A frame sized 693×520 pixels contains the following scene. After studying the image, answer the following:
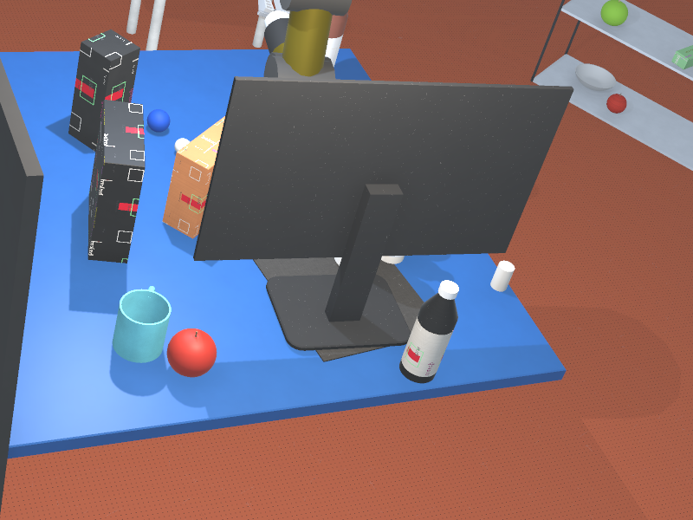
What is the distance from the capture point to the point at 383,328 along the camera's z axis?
223.6 centimetres

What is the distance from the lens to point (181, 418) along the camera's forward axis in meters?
1.995

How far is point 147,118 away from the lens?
2.499 m

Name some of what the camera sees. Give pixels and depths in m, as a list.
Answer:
- box [116, 181]: 2.107 m
- mug [141, 325]: 2.008 m

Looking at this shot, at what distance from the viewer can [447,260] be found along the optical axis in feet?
7.999

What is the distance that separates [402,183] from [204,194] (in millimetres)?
362

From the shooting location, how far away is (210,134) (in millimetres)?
2285

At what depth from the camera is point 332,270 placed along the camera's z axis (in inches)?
91.83

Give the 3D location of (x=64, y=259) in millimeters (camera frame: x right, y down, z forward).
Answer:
(-458, -1, 2192)

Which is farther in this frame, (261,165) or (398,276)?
(398,276)

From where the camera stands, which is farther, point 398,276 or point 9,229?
point 398,276

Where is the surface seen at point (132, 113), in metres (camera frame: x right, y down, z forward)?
(-0.347, -0.239, 2.195)

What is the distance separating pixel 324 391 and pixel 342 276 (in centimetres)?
18.7

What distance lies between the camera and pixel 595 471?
10.006 ft

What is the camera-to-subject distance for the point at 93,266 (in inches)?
86.50

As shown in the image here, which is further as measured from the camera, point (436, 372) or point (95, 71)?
point (95, 71)

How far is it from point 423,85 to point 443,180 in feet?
0.654

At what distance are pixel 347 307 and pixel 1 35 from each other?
6.485ft
